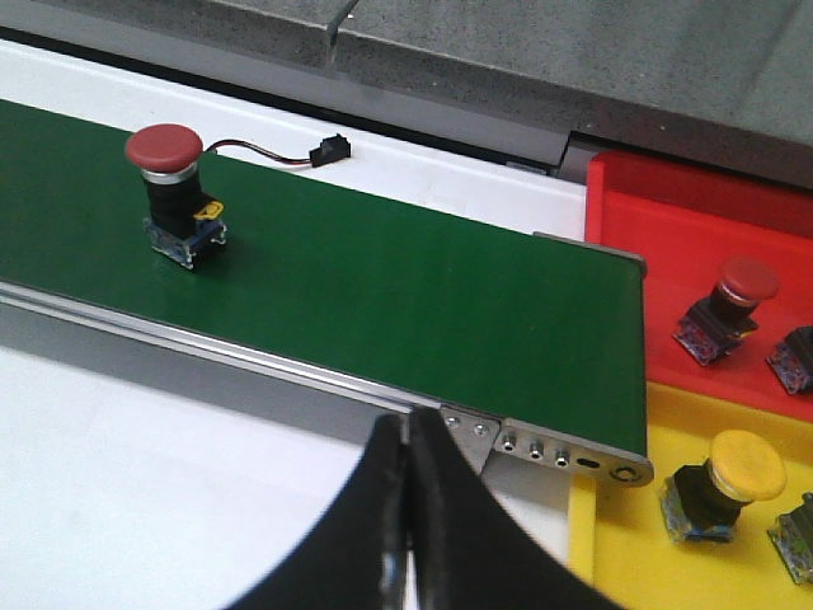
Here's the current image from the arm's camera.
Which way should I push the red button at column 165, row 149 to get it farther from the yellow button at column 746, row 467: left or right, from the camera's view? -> left
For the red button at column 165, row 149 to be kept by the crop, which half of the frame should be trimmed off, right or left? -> right
